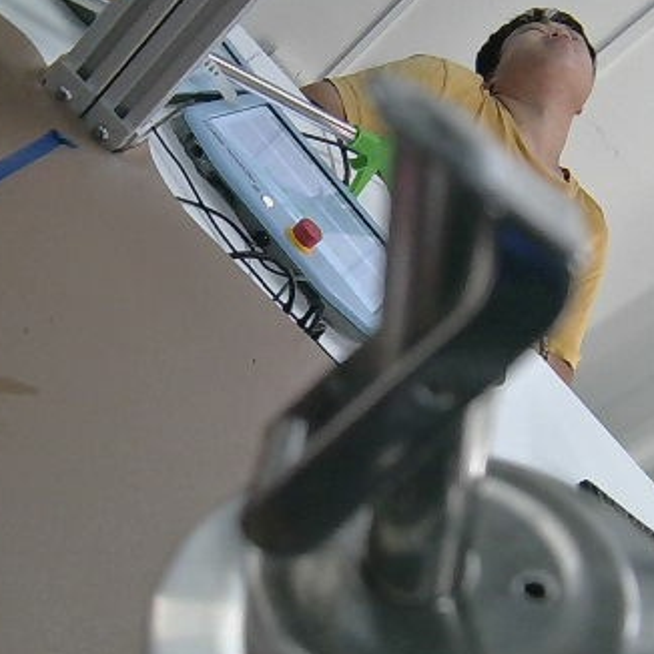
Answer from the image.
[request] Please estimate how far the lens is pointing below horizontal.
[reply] About 26°.
